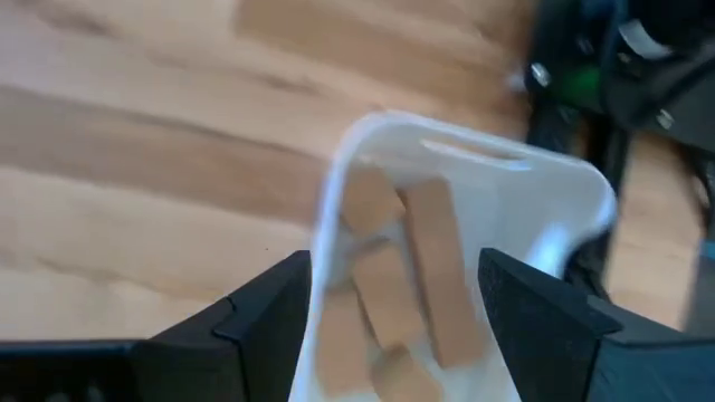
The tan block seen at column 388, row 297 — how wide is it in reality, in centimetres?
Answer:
About 3.4 cm.
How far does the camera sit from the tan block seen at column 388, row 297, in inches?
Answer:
9.1 in.
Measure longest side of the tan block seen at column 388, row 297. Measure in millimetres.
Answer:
It comes to about 69 mm.
